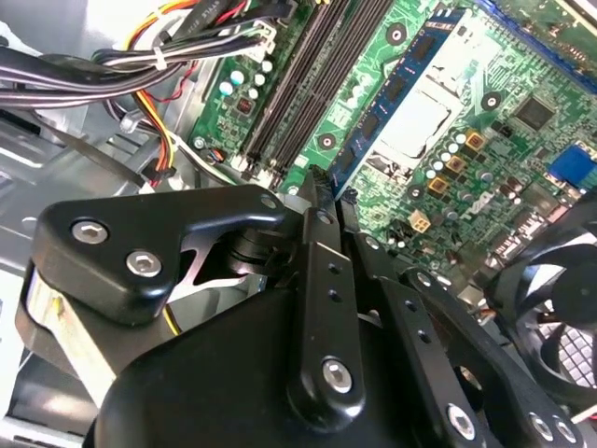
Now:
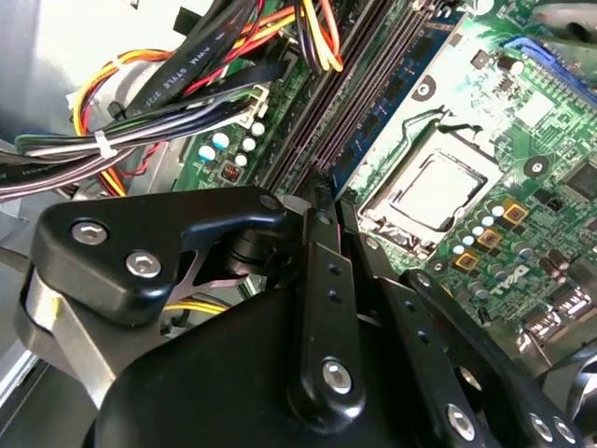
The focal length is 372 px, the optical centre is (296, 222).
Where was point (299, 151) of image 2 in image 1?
[299, 87]
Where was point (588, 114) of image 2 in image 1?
[528, 55]
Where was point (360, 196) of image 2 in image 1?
[349, 128]
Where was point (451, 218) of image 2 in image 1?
[424, 146]
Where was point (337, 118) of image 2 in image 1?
[329, 58]
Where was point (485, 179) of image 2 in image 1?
[449, 111]
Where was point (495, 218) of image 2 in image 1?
[460, 146]
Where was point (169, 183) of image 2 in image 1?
[192, 120]
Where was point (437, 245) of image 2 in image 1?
[413, 171]
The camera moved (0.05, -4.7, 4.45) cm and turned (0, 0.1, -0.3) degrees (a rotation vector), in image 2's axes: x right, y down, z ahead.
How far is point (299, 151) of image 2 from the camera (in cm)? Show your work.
In image 1: (299, 87)
Lens distortion: small
Without the rotation = (299, 87) rotated by (0, -0.1, 0.3) degrees = (299, 87)
Disparity in y = 87 − 151 = -64 px
Pixels from centre = 87 − 222 = -135 px
Depth = (focal length × move down − pixels from centre × move ahead) / disparity = (372 × (-4.7) − (-135) × 4.45) / (-64) = (-1748.4 − (-600.75)) / (-64) = -1147.65 / (-64) = 17.9 cm
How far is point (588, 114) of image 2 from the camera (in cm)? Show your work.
In image 1: (528, 55)
Lens distortion: small
Without the rotation = (528, 55) rotated by (0, -0.1, 0.3) degrees = (528, 56)
Disparity in x = 528 − 588 = -60 px
Pixels from centre = 528 − 296 = 232 px
Depth = (focal length × move right − pixels from centre × move ahead) / disparity = (372 × 0.05 − 232 × 4.45) / (-60) = (18.6 − 1032.4) / (-60) = -1013.8 / (-60) = 16.9 cm
